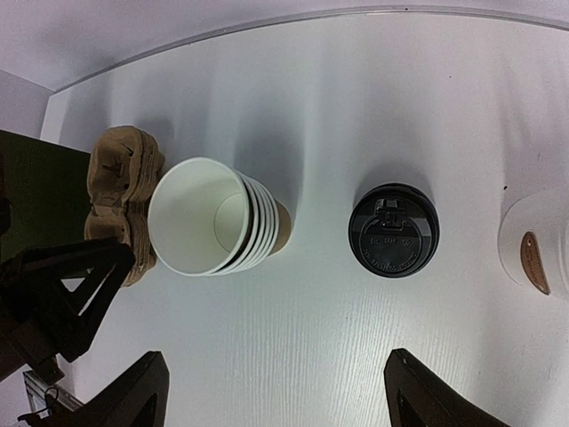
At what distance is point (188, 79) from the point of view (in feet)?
1.411

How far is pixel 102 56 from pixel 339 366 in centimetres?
66.8

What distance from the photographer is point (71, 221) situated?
0.415 meters

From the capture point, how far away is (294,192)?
35.9 centimetres

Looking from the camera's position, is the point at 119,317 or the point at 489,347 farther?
the point at 119,317

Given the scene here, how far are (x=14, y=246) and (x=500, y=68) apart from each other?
2.253 feet

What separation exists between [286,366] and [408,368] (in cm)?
30.4

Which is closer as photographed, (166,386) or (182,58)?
(166,386)

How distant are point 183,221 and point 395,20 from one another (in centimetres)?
36.1

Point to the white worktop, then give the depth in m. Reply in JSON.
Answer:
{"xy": [292, 294], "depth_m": 0.350}

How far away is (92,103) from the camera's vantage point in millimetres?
516

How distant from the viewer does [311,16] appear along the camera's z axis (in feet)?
1.232

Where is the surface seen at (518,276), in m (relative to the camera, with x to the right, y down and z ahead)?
(0.240, 0.062, 0.235)

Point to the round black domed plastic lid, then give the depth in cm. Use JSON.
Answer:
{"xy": [393, 229], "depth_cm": 26.9}

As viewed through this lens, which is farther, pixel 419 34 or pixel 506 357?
pixel 419 34

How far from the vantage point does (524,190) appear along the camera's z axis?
0.876ft

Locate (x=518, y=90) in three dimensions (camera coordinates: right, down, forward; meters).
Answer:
(0.293, -0.151, 0.272)

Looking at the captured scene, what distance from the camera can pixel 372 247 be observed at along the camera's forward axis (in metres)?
0.283

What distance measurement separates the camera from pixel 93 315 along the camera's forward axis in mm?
170
